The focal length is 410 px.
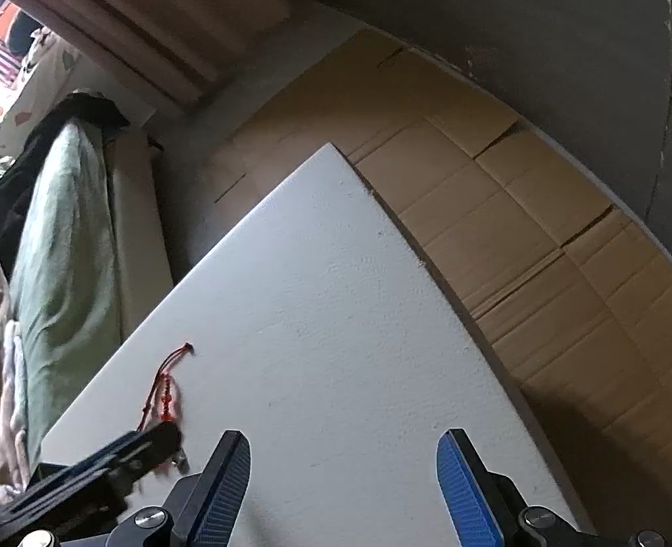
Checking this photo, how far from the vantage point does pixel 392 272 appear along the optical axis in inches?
7.48

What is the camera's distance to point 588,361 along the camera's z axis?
0.487 meters

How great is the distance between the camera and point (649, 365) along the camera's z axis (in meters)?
0.436

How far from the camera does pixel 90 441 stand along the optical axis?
11.24 inches

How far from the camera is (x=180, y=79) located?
1.286 meters

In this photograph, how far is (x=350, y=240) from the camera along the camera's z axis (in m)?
0.210

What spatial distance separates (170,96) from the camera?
4.346 ft

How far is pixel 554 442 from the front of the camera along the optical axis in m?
0.467

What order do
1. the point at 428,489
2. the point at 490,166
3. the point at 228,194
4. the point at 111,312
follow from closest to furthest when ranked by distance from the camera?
1. the point at 428,489
2. the point at 111,312
3. the point at 490,166
4. the point at 228,194

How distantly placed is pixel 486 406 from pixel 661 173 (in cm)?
48.5

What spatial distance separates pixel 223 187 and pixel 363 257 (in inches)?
39.34

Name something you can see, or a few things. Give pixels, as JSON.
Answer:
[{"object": "bracelet", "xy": [163, 393]}]

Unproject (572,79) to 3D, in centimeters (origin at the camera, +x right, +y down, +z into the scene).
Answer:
(33.0, -29.1, 46.1)

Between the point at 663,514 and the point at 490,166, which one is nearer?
the point at 663,514

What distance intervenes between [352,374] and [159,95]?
4.861ft

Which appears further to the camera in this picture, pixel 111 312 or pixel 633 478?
pixel 111 312

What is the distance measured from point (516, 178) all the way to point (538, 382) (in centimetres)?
35.9

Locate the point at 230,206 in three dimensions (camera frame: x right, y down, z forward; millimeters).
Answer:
(-280, -184, 1054)
